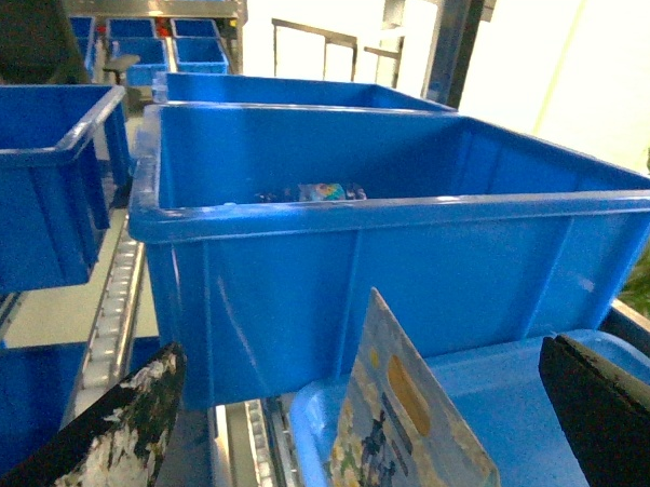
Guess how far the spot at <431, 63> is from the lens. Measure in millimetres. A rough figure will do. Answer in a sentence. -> I'd estimate 841 mm.
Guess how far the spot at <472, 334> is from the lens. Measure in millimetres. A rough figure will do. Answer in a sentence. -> I'd estimate 389 mm.
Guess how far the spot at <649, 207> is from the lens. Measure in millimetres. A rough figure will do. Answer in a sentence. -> I'd estimate 375 mm.
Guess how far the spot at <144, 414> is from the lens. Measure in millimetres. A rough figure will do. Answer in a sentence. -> I'd estimate 79 mm.
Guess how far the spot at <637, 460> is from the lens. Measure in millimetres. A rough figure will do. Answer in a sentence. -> I'd estimate 73 mm.
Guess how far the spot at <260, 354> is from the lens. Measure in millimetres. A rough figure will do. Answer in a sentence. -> I'd estimate 317 mm.
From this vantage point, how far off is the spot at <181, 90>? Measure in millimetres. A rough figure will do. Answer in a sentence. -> It's roughly 821 mm from the lens.
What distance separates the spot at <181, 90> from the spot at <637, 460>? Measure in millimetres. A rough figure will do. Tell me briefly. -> About 876 mm apart.
